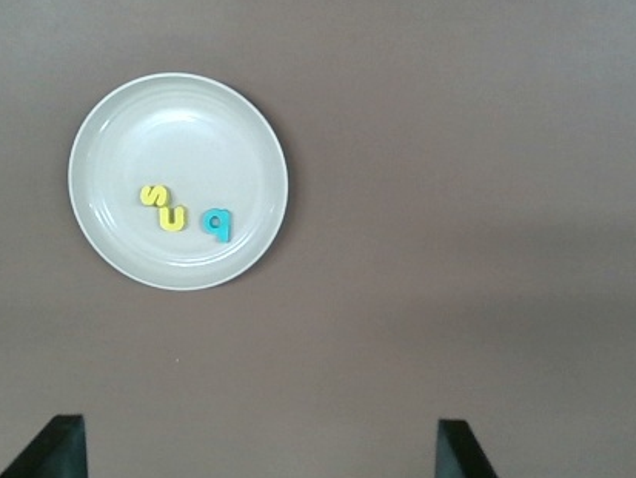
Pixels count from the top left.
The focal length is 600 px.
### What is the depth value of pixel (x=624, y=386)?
0.611 m.

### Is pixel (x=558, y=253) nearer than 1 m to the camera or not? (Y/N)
Y.

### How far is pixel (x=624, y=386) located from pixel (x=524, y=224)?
0.203 m.

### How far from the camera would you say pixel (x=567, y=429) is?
0.623 m.

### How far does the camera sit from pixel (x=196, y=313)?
0.589 m.

